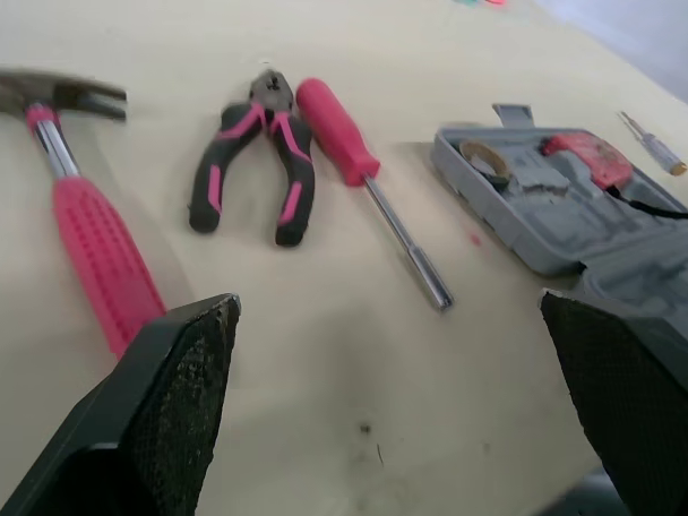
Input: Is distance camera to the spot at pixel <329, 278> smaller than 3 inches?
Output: No
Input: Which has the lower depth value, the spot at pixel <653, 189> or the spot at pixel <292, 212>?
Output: Looks like the spot at pixel <292, 212>.
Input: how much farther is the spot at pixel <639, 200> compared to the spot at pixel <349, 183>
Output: That's about 3.9 inches.
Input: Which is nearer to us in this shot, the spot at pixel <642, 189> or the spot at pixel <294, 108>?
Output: The nearer one is the spot at pixel <294, 108>.
